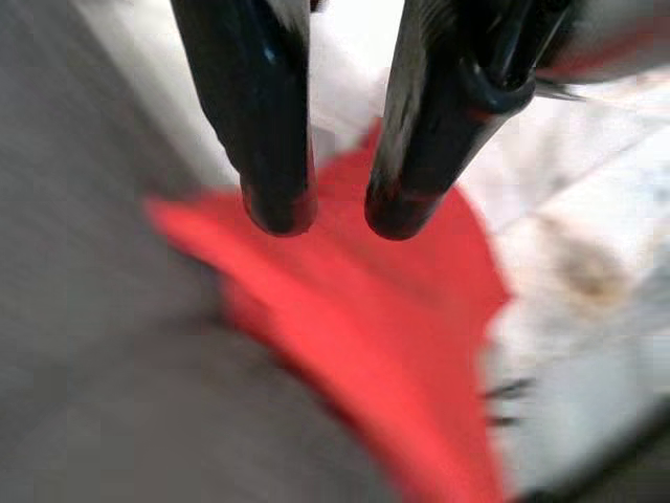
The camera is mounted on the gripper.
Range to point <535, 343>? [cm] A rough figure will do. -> about 78 cm
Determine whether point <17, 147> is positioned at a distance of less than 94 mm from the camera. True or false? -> false
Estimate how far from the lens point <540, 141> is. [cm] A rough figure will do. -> about 70 cm
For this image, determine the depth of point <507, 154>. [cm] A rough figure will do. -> about 69 cm
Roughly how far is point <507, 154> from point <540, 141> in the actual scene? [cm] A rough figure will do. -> about 7 cm
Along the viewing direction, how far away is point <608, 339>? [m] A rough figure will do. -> about 0.81 m
